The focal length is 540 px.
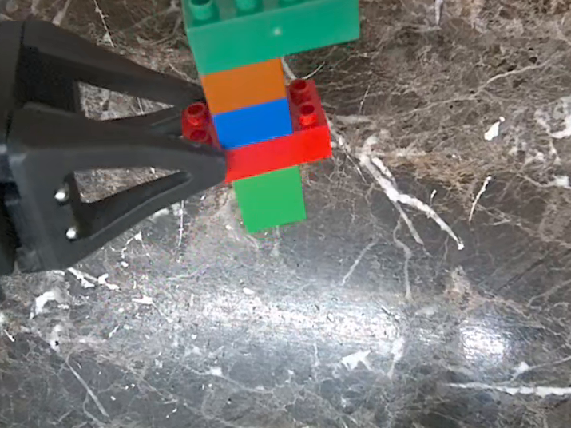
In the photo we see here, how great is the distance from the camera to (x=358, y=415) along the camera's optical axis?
36.4cm

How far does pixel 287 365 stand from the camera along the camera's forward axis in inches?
14.47

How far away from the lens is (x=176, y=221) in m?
0.363

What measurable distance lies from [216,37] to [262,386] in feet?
0.810

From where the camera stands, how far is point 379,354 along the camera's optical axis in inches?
13.83

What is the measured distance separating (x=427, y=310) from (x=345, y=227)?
7.1 centimetres

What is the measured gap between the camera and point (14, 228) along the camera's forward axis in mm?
212

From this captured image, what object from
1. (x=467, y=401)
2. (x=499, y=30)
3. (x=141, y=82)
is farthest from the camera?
(x=467, y=401)

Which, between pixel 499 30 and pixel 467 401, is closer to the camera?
pixel 499 30

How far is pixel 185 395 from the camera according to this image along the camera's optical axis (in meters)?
0.389

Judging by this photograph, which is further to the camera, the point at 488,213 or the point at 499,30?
the point at 488,213

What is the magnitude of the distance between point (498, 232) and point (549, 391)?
10.2cm

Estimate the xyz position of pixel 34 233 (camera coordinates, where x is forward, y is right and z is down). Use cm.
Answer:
(21.4, -9.4, 0.6)

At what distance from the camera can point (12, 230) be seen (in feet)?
0.697

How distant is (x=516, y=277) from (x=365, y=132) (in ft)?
0.409

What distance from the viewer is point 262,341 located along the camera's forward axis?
1.205ft

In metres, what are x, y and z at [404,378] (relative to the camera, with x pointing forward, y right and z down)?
(0.351, 0.080, 0.099)

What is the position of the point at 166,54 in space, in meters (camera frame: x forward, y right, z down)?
(0.340, -0.073, -0.094)

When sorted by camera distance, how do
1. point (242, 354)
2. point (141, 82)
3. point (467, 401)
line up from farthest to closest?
point (242, 354) > point (467, 401) > point (141, 82)

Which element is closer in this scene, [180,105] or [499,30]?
[180,105]

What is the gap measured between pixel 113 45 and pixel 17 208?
0.171 metres

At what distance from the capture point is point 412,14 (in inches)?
11.88

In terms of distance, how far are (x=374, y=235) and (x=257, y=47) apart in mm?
167
